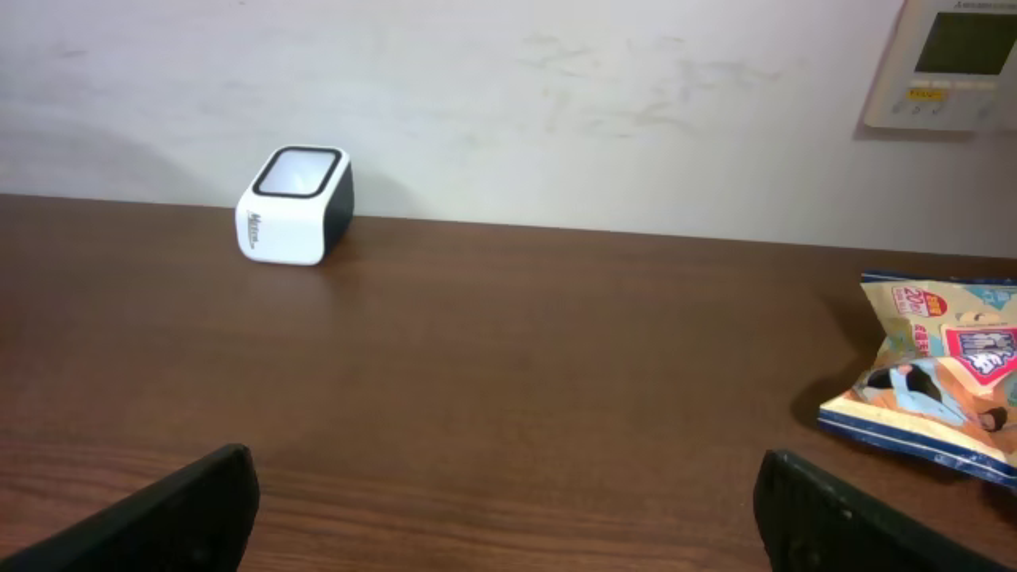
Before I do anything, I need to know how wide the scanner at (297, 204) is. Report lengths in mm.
That'd be about 119mm.
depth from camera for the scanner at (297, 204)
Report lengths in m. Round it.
0.50m, roughly.
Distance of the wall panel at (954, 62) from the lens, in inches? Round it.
Approximately 20in.
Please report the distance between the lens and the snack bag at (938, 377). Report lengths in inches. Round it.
Estimated at 13in.
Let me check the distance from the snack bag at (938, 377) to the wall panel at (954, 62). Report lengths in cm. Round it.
~37cm
